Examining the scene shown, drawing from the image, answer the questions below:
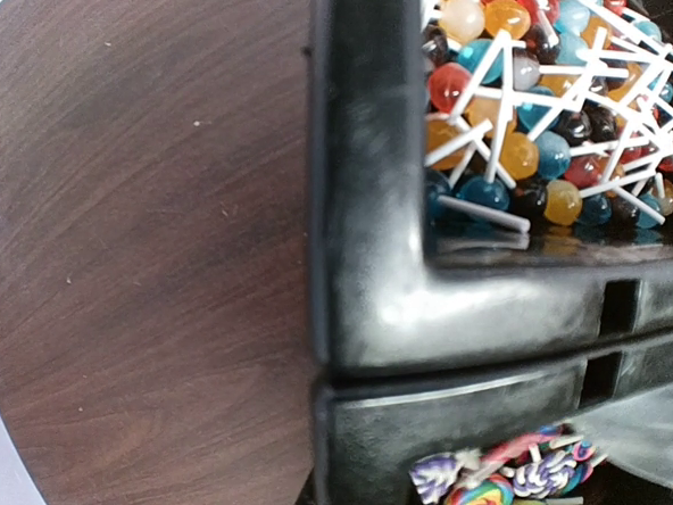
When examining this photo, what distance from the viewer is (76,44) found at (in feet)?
0.704

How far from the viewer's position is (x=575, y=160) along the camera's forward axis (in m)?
0.102

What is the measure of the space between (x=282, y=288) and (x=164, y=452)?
13.1 cm

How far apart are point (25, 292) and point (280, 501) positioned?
0.736 ft

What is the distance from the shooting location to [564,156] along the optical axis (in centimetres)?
9.9

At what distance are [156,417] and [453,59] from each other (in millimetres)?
233

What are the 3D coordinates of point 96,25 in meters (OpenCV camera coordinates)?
(-0.180, -0.169, 0.213)

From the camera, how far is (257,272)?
194 mm

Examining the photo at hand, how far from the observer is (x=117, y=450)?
202 millimetres

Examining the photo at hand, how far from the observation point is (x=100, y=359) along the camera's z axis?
204mm

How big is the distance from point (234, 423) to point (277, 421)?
0.026 metres

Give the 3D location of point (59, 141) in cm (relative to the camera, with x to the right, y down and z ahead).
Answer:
(-19.3, -7.8, 21.2)

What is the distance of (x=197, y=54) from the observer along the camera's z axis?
0.202m

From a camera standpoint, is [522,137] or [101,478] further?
[101,478]

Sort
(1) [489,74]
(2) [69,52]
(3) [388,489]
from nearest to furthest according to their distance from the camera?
(3) [388,489] < (1) [489,74] < (2) [69,52]

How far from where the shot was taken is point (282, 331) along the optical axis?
192 millimetres

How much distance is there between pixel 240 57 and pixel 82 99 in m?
0.120

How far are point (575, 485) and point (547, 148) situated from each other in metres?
0.132

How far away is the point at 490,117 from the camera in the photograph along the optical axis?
0.098 meters

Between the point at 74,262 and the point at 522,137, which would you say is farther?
the point at 74,262

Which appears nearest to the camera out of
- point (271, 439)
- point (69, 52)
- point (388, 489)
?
point (388, 489)

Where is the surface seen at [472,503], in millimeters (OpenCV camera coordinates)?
(47, 88, 109)

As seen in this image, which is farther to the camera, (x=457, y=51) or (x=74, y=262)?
(x=74, y=262)
